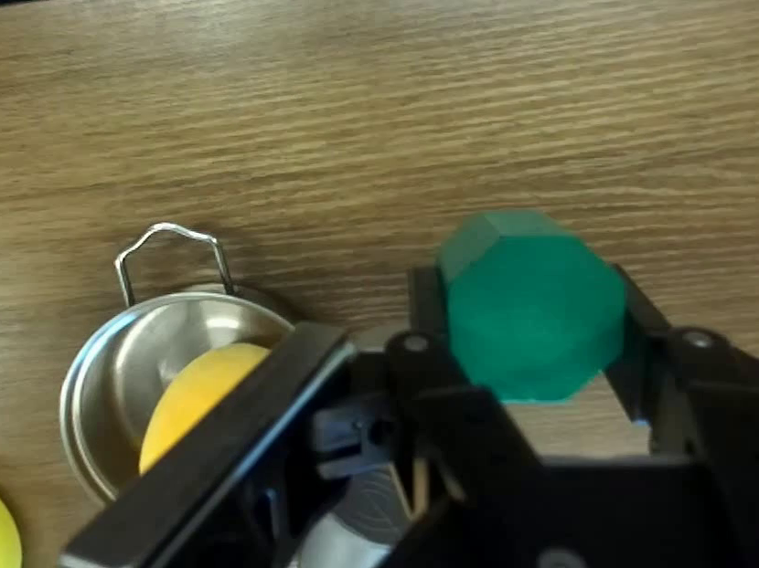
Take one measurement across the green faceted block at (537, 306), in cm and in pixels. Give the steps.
Physical span ~ 3.9 cm
Edges: (445, 310), (624, 303)
Span in the image = sqrt((624 - 445)**2 + (310 - 303)**2) = 179 px
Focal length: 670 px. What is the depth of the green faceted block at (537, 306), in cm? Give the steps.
Distance from the camera = focal length * physical span / span in the image = 670 * 3.9 / 179 = 14.6 cm
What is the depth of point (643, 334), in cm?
13.7
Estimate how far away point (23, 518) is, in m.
0.286
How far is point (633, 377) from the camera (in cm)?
14.5
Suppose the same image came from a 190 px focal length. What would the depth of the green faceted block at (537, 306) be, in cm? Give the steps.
Distance from the camera = focal length * physical span / span in the image = 190 * 3.9 / 179 = 4.1 cm
